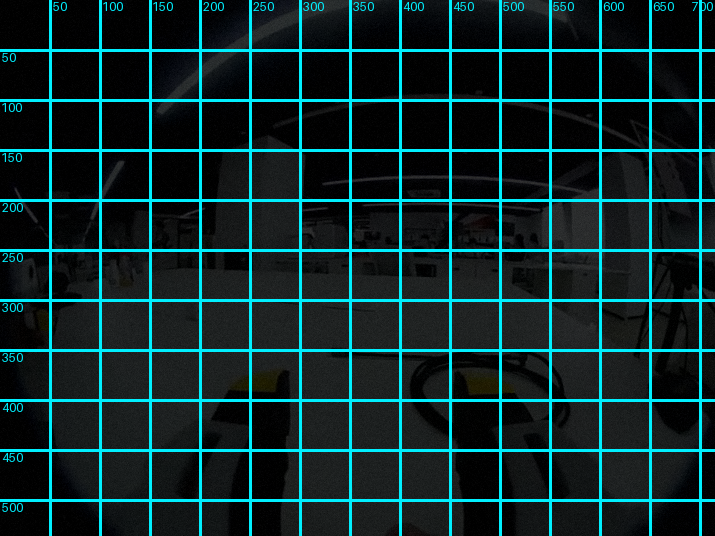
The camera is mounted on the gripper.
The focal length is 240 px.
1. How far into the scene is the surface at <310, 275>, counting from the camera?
roughly 114.7 cm
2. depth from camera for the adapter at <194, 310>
roughly 37.2 cm
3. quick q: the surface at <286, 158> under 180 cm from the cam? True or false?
false
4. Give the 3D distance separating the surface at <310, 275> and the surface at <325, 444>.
roughly 105.5 cm
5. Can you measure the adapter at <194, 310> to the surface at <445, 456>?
roughly 47.8 cm
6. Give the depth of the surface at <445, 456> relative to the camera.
roughly 11.8 cm
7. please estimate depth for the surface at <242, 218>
roughly 299.2 cm
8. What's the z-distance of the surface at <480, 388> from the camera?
roughly 8.9 cm
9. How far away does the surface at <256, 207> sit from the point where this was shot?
roughly 291.4 cm
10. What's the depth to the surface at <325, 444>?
roughly 13.4 cm
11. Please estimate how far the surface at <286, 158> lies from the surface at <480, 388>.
roughly 395.3 cm
